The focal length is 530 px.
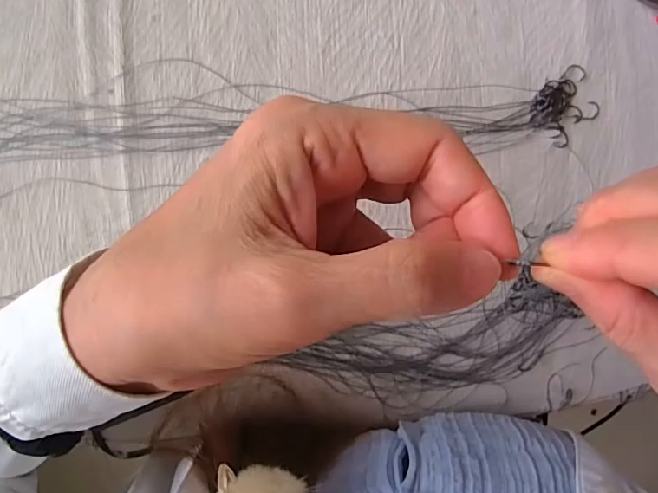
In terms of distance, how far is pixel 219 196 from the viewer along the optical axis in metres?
0.124

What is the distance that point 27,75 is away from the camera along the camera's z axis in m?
0.233

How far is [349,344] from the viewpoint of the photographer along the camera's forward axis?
0.269 m

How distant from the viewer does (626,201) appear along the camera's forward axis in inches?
4.49

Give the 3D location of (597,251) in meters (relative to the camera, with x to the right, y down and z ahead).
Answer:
(0.062, 0.002, 0.113)

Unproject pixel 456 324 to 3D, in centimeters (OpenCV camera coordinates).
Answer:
(6.4, 4.1, 26.7)

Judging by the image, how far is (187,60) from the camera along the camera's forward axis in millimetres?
234

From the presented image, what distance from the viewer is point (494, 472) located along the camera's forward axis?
20.9cm

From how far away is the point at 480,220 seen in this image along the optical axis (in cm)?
13.2

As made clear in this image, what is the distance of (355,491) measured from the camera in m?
0.213

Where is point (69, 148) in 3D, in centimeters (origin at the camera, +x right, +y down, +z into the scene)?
(-13.2, -4.6, 24.3)

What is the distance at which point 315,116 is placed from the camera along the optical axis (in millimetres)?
127
